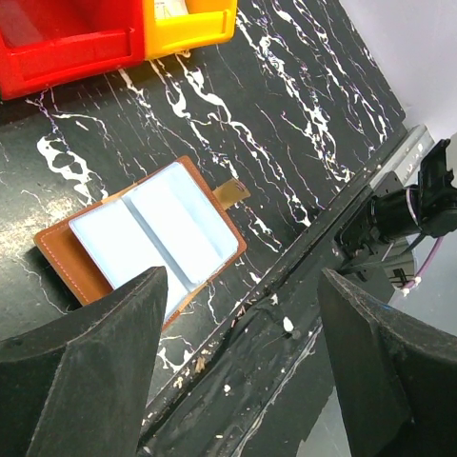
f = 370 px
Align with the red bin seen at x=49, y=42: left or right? left
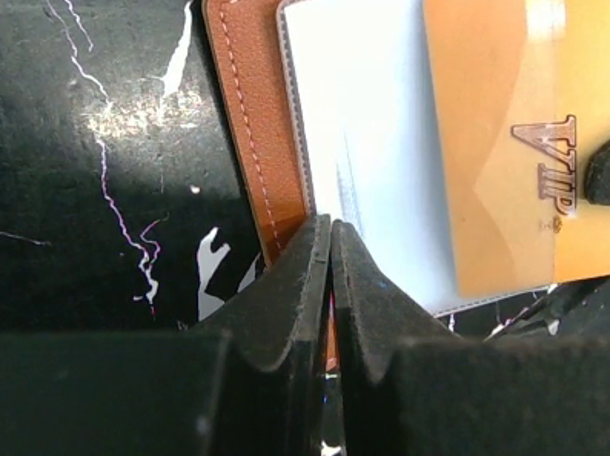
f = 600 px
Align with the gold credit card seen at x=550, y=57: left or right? right
